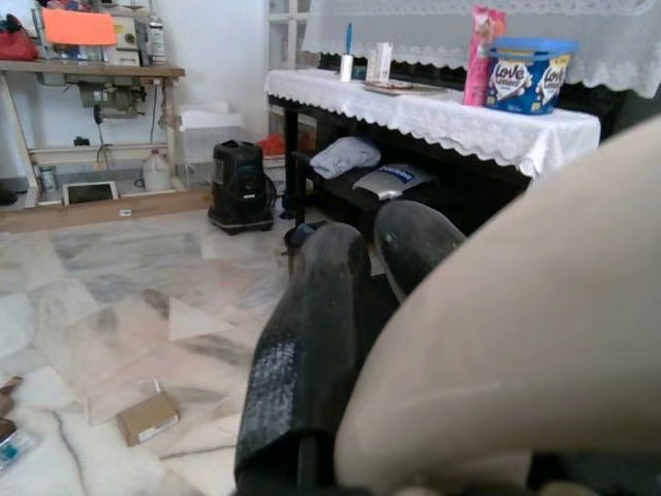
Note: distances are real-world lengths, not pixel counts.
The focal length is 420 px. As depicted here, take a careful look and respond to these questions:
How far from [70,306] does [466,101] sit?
1.47 meters

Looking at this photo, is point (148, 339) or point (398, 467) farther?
point (148, 339)

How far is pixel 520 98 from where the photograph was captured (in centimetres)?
107.7

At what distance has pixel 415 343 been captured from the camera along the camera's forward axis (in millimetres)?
73

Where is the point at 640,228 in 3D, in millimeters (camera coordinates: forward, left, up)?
(51, -38, 2)

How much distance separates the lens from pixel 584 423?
56mm

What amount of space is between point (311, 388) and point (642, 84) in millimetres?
1326

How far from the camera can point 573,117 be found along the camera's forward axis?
1.08 metres

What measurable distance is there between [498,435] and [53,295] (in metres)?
1.78

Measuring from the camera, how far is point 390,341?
0.264 ft

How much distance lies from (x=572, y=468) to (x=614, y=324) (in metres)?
0.03

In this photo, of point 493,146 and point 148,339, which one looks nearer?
point 493,146

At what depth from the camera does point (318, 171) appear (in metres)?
1.57

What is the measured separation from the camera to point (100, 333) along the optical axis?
1.35 metres

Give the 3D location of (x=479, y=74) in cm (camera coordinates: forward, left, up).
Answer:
(113.1, -40.5, 45.8)

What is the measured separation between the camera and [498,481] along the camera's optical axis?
7.0cm

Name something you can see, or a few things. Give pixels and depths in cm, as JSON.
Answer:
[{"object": "cream dustpan handle", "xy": [516, 341], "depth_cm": 6.0}]

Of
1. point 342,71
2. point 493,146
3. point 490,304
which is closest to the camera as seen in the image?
point 490,304
